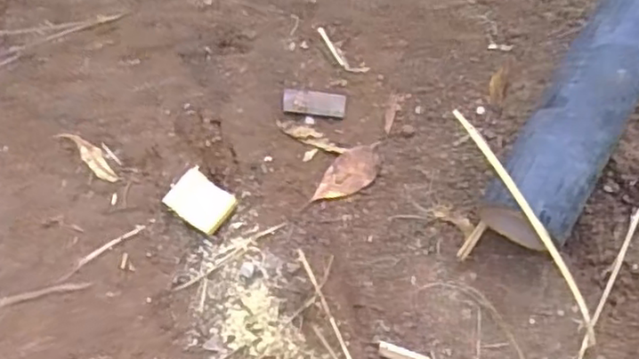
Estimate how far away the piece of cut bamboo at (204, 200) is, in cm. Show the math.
Opposite edges: (176, 181), (225, 220)
Physical size ≈ 6.1 cm
Apparent size = √((225 - 176)² + (220 - 181)²) = 63 px
Focal length ≈ 670 px
Distance from the camera = focal length × physical size / apparent size = 670 × 6.1 / 63 = 64.9 cm
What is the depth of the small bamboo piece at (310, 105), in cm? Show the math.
Opposite edges: (282, 99), (346, 106)
Physical size ≈ 6.8 cm
Apparent size = √((346 - 282)² + (106 - 99)²) = 64 px
Distance from the camera = focal length × physical size / apparent size = 670 × 6.8 / 64 = 71.2 cm
